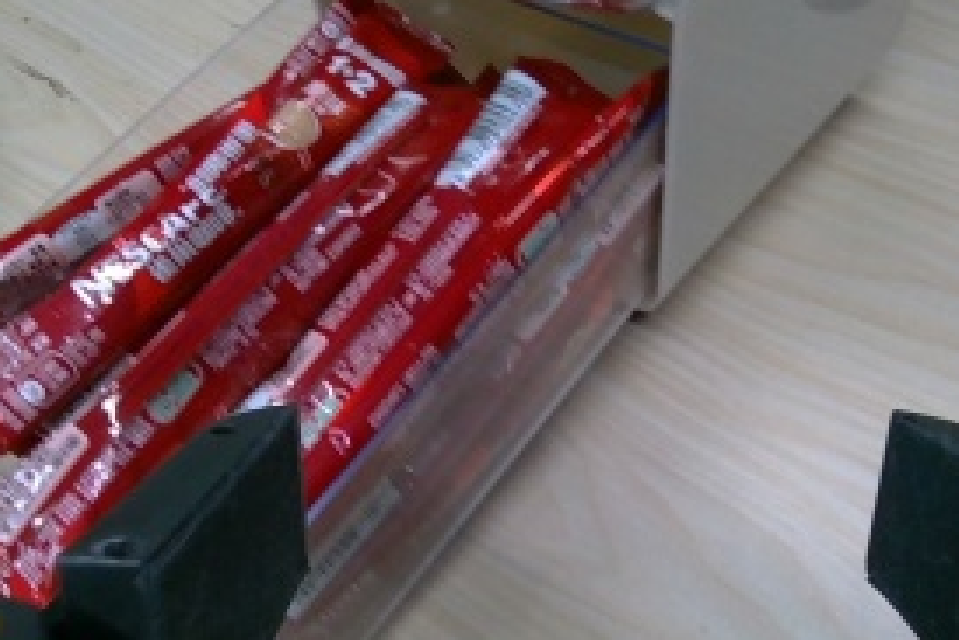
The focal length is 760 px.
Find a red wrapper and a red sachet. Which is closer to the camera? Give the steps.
Red wrapper: at (22, 375), depth ≈ 16.5 cm
Red sachet: at (5, 536), depth ≈ 14.0 cm
Depths: 14.0 < 16.5
Closer: red sachet
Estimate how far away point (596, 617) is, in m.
0.19
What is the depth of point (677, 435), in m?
0.21
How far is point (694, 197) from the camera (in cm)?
19.8
